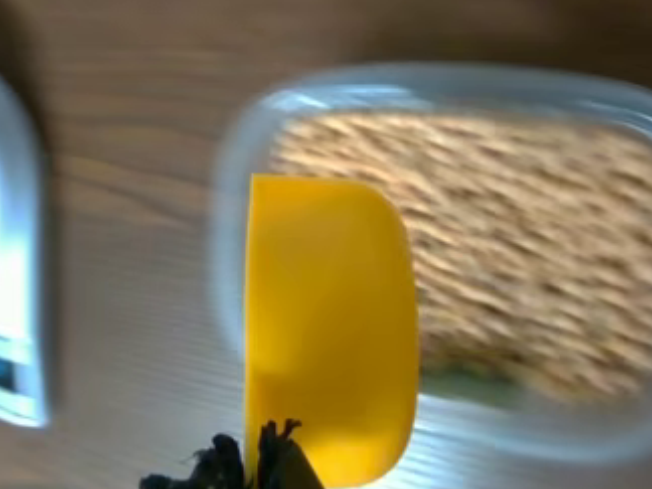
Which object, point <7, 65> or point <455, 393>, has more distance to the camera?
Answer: point <7, 65>
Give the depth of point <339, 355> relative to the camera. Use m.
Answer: 0.115 m
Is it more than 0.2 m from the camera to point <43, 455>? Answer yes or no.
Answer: yes
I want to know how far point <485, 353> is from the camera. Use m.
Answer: 0.248 m
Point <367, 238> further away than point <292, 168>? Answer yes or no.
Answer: no
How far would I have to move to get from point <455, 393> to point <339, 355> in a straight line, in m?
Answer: 0.134 m
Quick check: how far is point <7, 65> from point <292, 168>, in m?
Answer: 0.211 m
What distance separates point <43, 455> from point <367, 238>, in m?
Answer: 0.362 m
